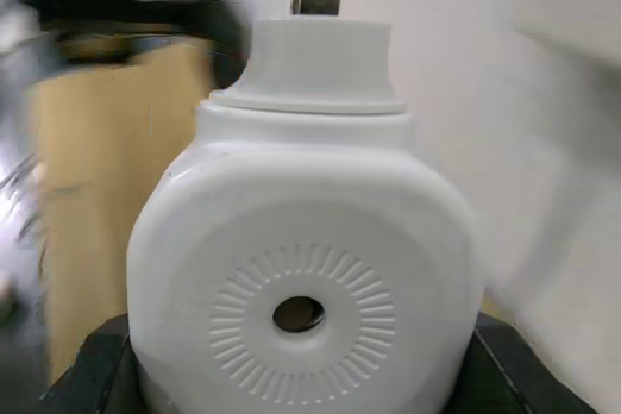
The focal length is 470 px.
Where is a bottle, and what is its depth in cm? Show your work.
Position in the image: (307, 278)
Endpoints: (131, 236), (475, 236)
Size in the image = 475 - 131 = 344 px
Physical size: about 5.2 cm
Depth = focal length * physical size / size in the image = 470 * 5.2 / 344 = 7.1 cm
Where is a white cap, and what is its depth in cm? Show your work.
Position in the image: (314, 64)
Endpoints: (307, 112), (311, 16)
Size in the image = sqrt((311 - 307)^2 + (112 - 16)^2) = 96 px
Physical size: about 1.3 cm
Depth = focal length * physical size / size in the image = 470 * 1.3 / 96 = 6.4 cm
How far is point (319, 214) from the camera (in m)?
0.07
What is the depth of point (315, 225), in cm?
6.8
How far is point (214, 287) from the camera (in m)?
0.07
